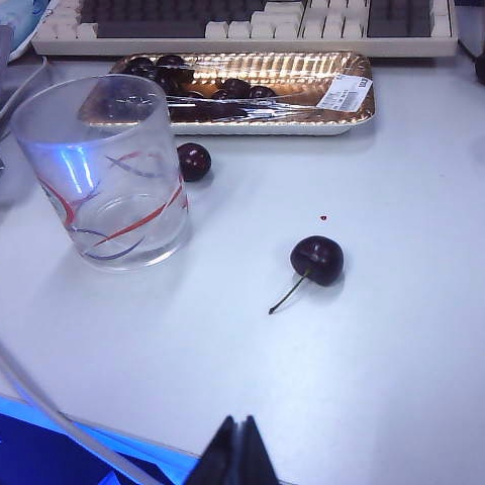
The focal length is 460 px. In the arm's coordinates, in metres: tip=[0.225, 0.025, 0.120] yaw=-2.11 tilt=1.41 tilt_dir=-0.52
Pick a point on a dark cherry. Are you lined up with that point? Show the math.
Dark cherry: pixel (193, 156)
Spot straight below the gripper: below the image
Offset right in the image ≈ -0.066 m
Offset up in the image ≈ 0.241 m
Image right, in the arm's axes = (cos(yaw), sin(yaw)) = (cos(-2.11), sin(-2.11)) = (-0.513, -0.858)
Image up, in the arm's axes = (-sin(yaw), cos(yaw)) = (0.858, -0.513)
Move = offset right × image right + offset up × image up = -0.066 × (-0.513, -0.858) + 0.241 × (0.858, -0.513) = (0.241, -0.067) m
Goal = tip + move = (0.225, 0.025) + (0.241, -0.067) = (0.466, -0.042) m
Distance to move = √(0.241² + (-0.067)²) = 0.250 m
Lined up (within 0.02 m)? 0.250 ≥ 0.02, so no
